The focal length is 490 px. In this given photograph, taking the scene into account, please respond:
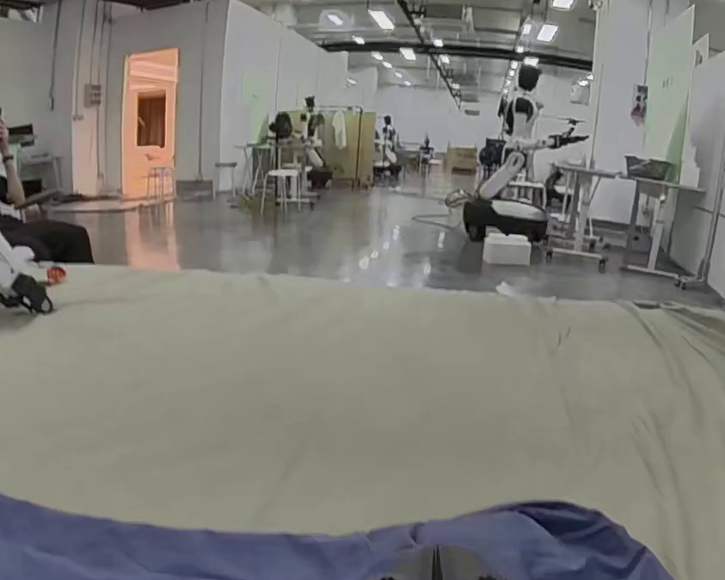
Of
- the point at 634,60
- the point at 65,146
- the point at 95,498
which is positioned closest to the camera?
the point at 95,498

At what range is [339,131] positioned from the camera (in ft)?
22.257

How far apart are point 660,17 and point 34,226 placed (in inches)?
241.85

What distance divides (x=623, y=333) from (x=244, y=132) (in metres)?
6.783

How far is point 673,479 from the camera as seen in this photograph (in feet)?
1.147

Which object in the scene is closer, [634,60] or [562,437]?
[562,437]

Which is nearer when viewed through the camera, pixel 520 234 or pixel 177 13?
pixel 520 234

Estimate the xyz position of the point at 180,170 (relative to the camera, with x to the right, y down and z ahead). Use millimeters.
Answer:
(-2655, -1727, 6729)

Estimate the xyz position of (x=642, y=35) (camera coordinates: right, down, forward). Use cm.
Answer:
(305.6, -305.2, 455.1)

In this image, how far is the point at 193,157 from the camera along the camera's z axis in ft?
21.830

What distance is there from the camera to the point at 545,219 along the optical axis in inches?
144.18

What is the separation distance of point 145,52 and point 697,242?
7.368m

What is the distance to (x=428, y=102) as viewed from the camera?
668.4 centimetres

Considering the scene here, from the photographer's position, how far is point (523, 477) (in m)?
0.376

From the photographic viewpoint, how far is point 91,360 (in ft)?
1.932

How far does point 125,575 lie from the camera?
0.877 feet

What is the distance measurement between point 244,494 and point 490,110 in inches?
272.25

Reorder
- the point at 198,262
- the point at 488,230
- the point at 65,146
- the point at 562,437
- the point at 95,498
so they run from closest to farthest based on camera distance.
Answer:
1. the point at 95,498
2. the point at 562,437
3. the point at 198,262
4. the point at 488,230
5. the point at 65,146

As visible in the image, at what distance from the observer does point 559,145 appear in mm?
3574

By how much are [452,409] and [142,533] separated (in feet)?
1.049

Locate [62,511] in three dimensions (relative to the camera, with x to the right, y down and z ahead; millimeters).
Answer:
(-246, 164, 319)

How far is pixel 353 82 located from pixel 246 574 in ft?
24.483
